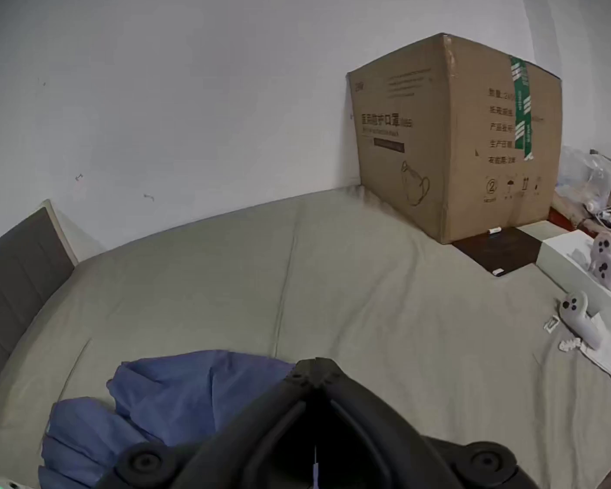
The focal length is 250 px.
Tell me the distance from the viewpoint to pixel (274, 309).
44.6 centimetres

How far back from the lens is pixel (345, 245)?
61.0 centimetres

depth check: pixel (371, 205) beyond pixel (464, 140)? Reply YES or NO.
YES

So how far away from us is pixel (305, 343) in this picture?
36.6 centimetres

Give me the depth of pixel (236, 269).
59.3 centimetres

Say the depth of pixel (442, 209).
52.9 centimetres

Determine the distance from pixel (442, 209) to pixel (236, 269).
52.3 centimetres

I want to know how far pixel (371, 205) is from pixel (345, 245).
29.4 centimetres

